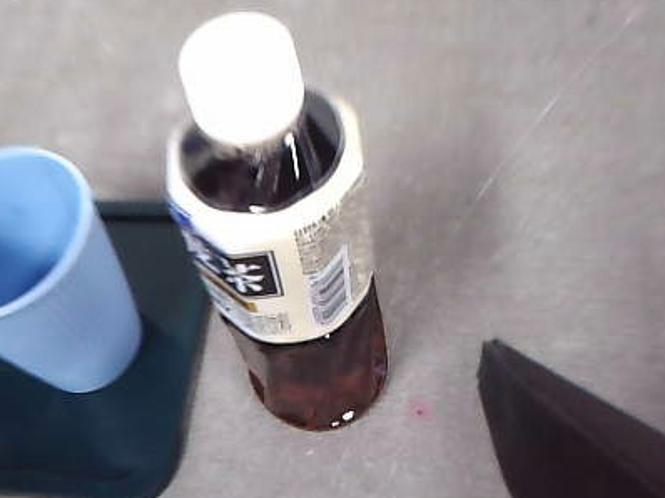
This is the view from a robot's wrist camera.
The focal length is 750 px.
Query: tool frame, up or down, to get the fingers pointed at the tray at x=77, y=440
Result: down
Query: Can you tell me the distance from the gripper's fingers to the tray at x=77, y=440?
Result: 259 mm
